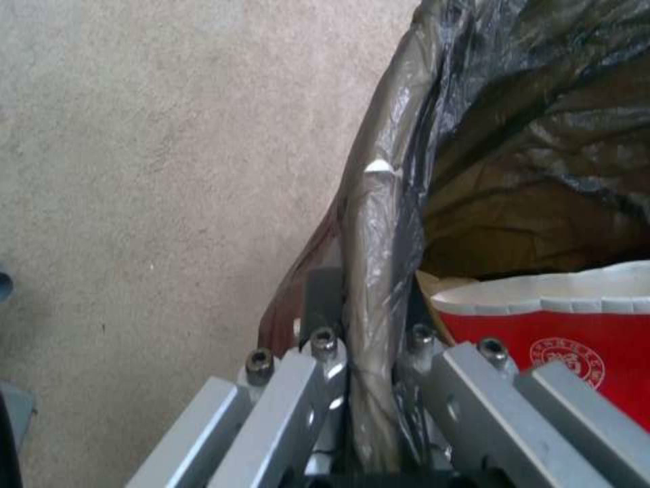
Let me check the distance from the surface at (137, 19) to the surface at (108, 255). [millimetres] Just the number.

243

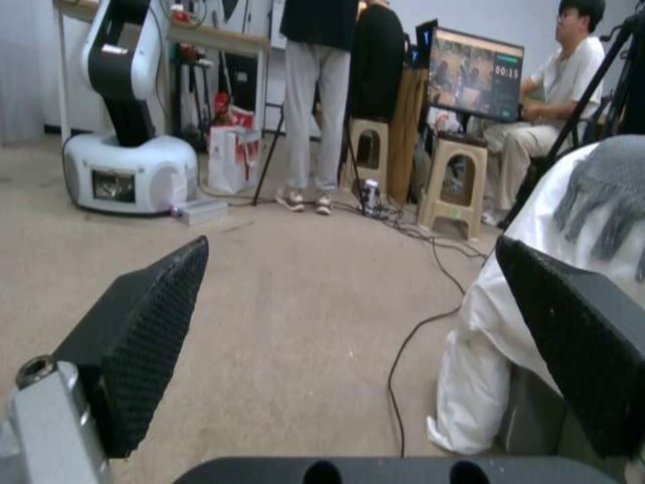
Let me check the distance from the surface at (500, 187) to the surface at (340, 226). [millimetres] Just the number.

1329

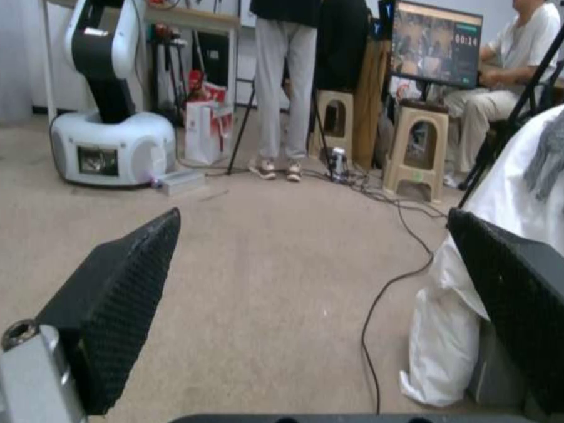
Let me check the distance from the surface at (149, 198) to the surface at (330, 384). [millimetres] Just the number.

1048

